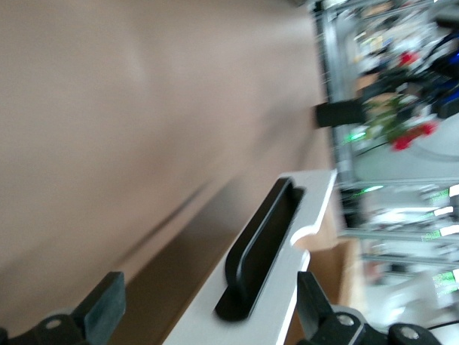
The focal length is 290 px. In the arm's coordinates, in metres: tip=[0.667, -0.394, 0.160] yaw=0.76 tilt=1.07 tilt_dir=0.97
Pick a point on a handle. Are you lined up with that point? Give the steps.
Handle: pixel (261, 255)
Where the gripper would land if lowered straight down: (49, 253)
Offset right in the picture ≈ 0.111 m
Offset up in the picture ≈ -0.009 m
Picture right, in the arm's axes = (cos(yaw), sin(yaw)) = (cos(0.76), sin(0.76)) = (0.725, 0.689)
Picture up, in the arm's axes = (-sin(yaw), cos(yaw)) = (-0.689, 0.725)
Move = offset right * picture right + offset up * picture up = 0.111 * (0.725, 0.689) + (-0.009) * (-0.689, 0.725) = (0.087, 0.070) m
Target = tip + move = (0.667, -0.394) + (0.087, 0.070) = (0.754, -0.324) m
Length of the move = sqrt(0.087^2 + 0.070^2) = 0.112 m
Lined up (within 0.02 m)? 0.112 >= 0.02, so no
